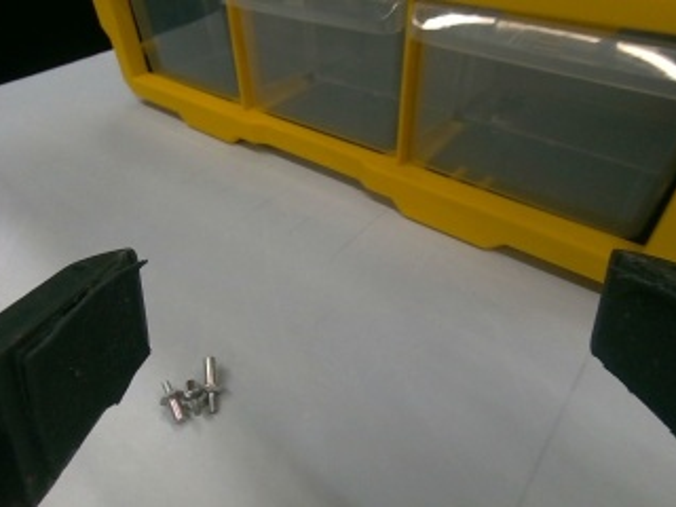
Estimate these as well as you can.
(1) What's the depth to the surface at 607,104?
(A) 7 inches (B) 13 inches
Solution: A
(2) What's the depth to the surface at 324,434?
(A) 6 inches (B) 2 inches (C) 4 inches
Solution: A
(3) What's the depth to the surface at 210,294?
(A) 9 inches (B) 5 inches
Solution: A
(4) What's the depth to the surface at 252,132?
(A) 12 inches (B) 22 inches (C) 72 inches (D) 39 inches
Solution: A
(5) What's the depth to the surface at 313,41?
(A) 17 inches (B) 32 inches (C) 58 inches (D) 10 inches
Solution: D
